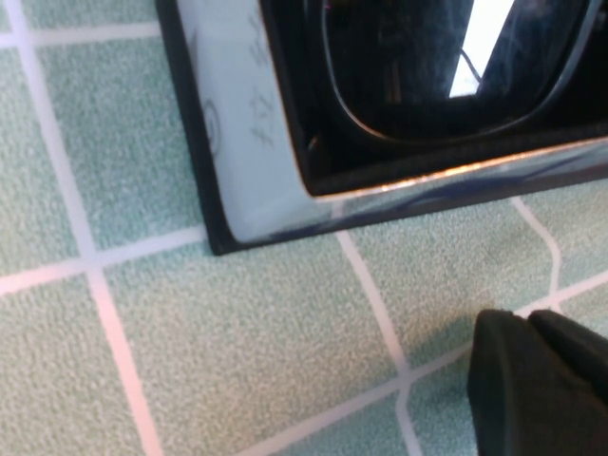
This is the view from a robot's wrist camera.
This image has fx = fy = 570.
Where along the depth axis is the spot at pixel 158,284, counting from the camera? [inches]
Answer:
4.0
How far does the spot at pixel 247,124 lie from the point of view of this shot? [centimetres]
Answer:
8.9
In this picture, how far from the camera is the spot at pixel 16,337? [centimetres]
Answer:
9.1
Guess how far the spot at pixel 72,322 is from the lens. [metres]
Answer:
0.095
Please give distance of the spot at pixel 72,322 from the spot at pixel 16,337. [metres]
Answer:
0.008
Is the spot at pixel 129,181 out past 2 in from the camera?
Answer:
yes
